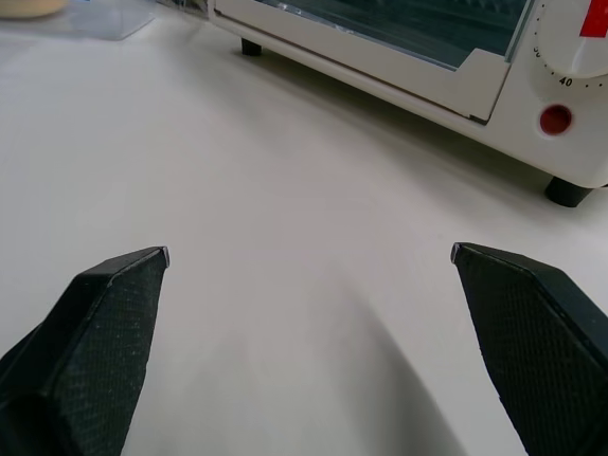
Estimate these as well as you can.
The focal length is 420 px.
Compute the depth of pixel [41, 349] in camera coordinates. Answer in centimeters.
I'd estimate 6.0 cm.
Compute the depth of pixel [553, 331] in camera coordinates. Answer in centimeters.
I'd estimate 6.7 cm.
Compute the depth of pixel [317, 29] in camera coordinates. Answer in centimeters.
I'd estimate 27.6 cm.
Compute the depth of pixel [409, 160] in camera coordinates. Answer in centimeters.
I'd estimate 24.8 cm.
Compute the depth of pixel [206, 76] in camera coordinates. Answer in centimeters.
I'd estimate 34.2 cm.
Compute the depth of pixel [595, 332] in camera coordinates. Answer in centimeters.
I'd estimate 6.3 cm.
